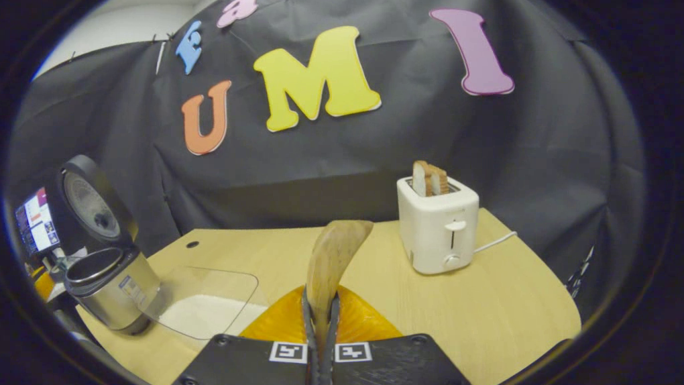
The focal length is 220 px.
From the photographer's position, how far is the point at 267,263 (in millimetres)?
499

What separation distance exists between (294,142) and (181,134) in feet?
2.122

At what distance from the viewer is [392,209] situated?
0.616m

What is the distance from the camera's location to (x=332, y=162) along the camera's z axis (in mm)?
604

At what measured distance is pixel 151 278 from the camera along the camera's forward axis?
288mm

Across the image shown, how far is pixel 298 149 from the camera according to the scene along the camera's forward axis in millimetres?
626

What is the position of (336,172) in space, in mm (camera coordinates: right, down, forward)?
(-13, -63, 608)

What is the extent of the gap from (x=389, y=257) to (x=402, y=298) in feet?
0.453

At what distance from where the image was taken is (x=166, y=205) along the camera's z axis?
0.938m

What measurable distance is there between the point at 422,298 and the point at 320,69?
0.656 meters

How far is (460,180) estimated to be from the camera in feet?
1.747

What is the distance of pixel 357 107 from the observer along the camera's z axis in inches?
20.96

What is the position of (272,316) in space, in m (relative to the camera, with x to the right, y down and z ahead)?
(-0.034, 0.071, 0.091)

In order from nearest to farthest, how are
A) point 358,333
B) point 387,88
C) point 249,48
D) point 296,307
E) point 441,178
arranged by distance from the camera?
point 358,333 < point 296,307 < point 441,178 < point 387,88 < point 249,48

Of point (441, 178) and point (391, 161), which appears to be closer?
point (441, 178)

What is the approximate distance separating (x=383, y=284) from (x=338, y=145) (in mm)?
407

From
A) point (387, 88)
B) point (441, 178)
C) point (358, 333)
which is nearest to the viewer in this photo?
point (358, 333)

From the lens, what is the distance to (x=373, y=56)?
47.0cm

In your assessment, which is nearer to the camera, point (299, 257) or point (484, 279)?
point (484, 279)

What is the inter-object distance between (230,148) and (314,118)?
1.155ft

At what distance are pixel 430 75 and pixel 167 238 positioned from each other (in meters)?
1.433

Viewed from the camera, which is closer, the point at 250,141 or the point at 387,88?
the point at 387,88

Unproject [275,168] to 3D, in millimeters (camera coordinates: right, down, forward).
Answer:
(-206, -88, 665)
